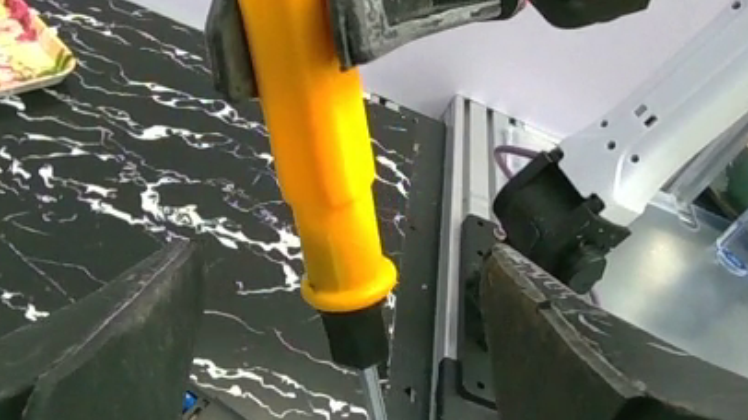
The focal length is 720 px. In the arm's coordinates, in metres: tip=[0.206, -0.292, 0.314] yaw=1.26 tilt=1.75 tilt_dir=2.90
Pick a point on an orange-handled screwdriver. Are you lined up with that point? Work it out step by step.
Orange-handled screwdriver: at (314, 102)
Spot straight below the gripper: (337, 261)
Gap right in the picture: about -0.017 m
Gap up in the picture: about 0.000 m
Picture right, in the arm's axes = (cos(yaw), sin(yaw)) = (cos(1.26), sin(1.26)) = (0.306, 0.952)
Picture up, in the arm's axes = (-sin(yaw), cos(yaw)) = (-0.952, 0.306)
Move = gap right * picture right + gap up * picture up = -0.017 * (0.306, 0.952) + 0.000 * (-0.952, 0.306) = (-0.005, -0.016) m
Target = tip + move = (0.206, -0.292) + (-0.005, -0.016) = (0.201, -0.308) m
Length of the move = sqrt((-0.005)^2 + (-0.016)^2) = 0.017 m
Lined up (within 0.02 m)? 0.017 < 0.02, so yes
